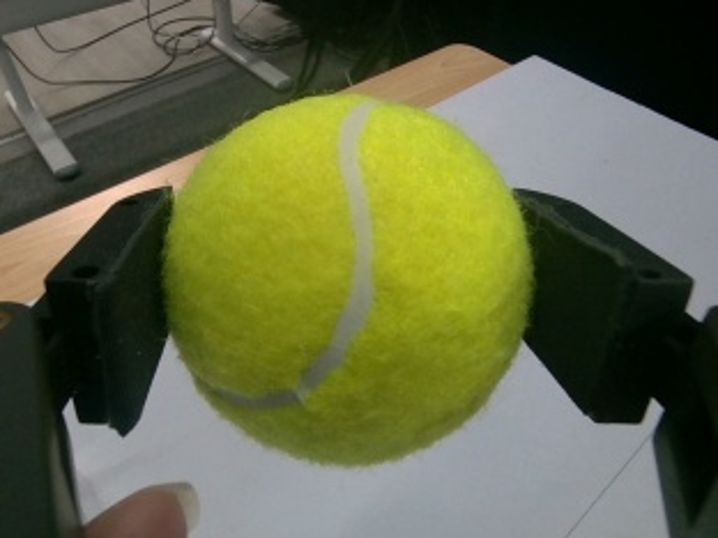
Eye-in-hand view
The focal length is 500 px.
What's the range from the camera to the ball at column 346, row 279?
Approximately 7.8 cm.
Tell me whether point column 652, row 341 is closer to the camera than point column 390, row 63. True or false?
True.
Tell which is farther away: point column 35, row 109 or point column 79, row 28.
Point column 79, row 28.
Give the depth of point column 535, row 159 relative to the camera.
Approximately 45.7 cm.
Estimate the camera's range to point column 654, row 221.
Approximately 41.8 cm.
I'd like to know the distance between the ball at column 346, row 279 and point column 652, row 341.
Approximately 5.0 cm.
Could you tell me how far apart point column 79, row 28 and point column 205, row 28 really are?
Approximately 53.1 cm.
